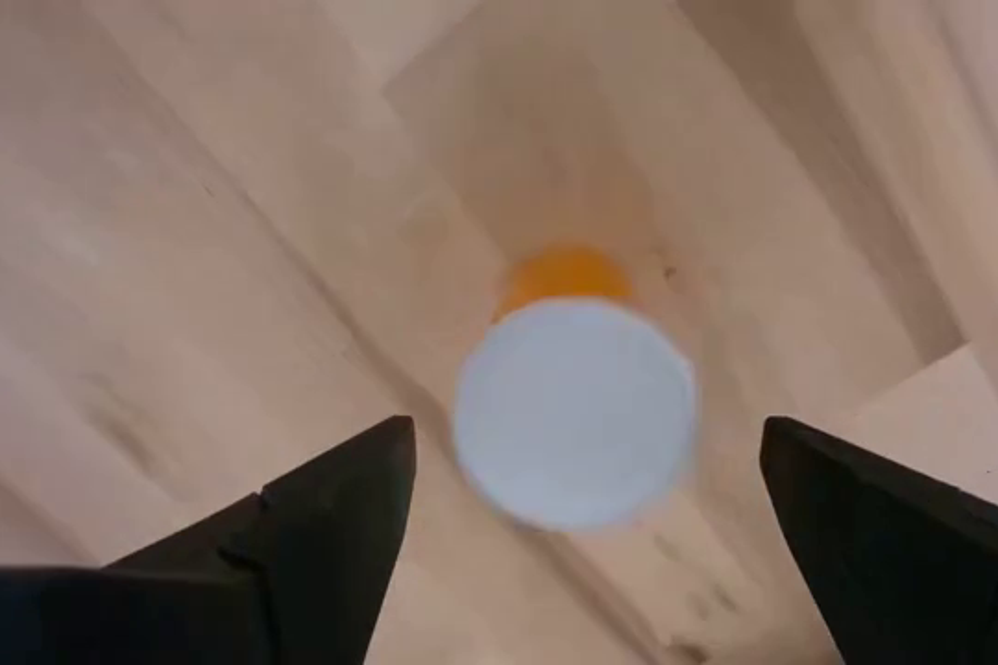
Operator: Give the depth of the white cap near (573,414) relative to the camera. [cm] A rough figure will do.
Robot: Close to 11 cm.
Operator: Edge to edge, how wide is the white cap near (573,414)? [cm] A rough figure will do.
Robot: Something like 4 cm.
